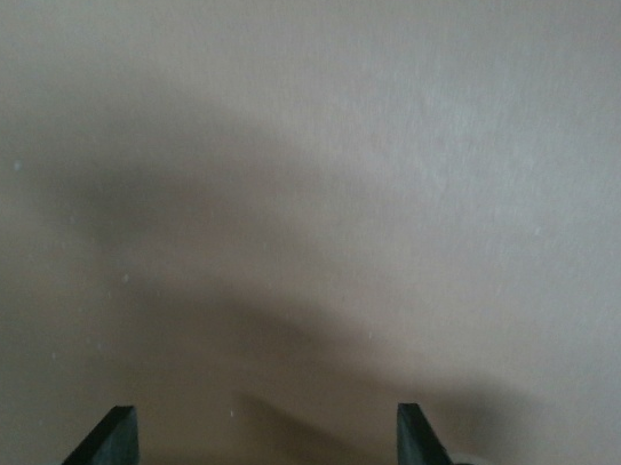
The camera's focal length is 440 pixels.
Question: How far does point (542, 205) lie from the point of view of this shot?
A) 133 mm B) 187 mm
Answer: B

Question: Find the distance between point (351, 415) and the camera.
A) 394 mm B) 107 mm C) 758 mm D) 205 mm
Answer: D

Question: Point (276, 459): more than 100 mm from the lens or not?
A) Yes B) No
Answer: A

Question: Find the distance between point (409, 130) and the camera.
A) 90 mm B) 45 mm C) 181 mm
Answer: C

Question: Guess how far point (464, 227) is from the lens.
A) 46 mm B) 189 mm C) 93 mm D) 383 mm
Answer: B

